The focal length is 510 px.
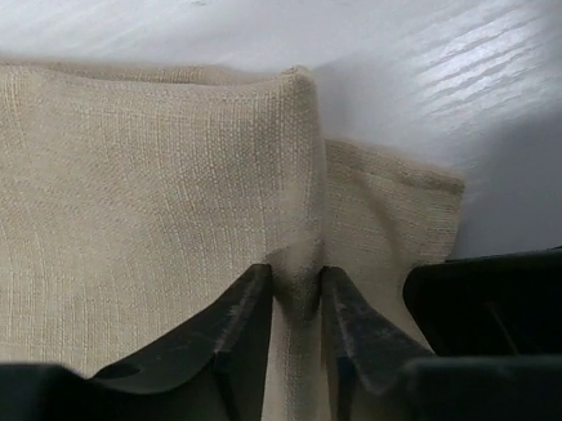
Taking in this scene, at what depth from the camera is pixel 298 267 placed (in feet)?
0.47

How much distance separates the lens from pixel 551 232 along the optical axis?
0.487 feet

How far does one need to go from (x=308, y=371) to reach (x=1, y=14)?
5.86 inches

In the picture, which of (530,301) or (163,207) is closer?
(530,301)

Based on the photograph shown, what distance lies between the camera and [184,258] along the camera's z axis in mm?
158

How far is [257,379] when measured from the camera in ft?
0.43

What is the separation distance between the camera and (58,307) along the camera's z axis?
0.572 feet

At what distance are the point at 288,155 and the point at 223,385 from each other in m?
0.07

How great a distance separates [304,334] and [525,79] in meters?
0.10

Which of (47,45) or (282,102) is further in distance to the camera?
(47,45)

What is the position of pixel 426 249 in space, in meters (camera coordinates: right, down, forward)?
(0.044, 0.012, 0.150)

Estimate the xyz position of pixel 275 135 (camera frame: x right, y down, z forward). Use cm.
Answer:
(-0.1, -2.0, 13.4)

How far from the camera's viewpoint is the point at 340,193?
0.506ft

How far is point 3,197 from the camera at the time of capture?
16.3 cm

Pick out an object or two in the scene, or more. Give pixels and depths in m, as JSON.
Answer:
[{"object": "napkin", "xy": [93, 200], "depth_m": 0.158}]

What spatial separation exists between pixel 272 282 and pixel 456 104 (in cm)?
7.6

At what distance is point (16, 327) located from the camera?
0.585ft

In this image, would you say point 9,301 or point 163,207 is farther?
point 9,301
